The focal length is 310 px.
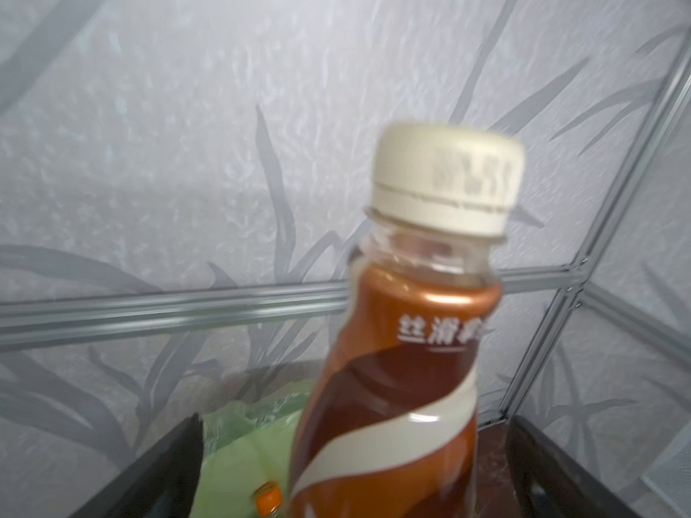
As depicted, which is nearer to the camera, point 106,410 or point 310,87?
point 310,87

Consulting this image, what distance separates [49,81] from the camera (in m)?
0.254

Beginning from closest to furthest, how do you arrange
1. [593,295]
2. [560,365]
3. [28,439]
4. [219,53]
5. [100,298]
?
[219,53]
[100,298]
[28,439]
[593,295]
[560,365]

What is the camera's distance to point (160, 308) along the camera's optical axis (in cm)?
34.2

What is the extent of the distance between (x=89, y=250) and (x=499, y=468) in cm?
79.5

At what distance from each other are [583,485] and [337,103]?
0.346m

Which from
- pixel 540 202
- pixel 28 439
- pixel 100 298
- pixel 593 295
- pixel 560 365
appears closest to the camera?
pixel 100 298

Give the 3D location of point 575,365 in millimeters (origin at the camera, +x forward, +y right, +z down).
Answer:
(656, 502, 216)

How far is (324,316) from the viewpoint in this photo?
1.527ft

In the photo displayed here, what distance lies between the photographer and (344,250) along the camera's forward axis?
42.6cm

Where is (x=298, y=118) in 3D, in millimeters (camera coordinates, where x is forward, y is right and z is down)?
(330, -50, -140)

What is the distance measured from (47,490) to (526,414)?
93.2cm

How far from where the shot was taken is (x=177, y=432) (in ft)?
0.281

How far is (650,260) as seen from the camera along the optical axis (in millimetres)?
532

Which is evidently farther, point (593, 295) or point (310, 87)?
point (593, 295)

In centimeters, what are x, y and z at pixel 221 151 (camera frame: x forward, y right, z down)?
(32.0, -12.7, -10.2)

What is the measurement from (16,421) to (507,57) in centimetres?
71.4

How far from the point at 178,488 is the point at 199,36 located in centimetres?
31.6

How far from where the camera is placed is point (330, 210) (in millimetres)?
392

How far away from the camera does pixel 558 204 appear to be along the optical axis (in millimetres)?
537

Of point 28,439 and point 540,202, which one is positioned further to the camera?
point 540,202

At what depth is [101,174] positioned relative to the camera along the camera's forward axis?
0.961 feet

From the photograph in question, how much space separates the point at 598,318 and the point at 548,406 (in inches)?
9.51
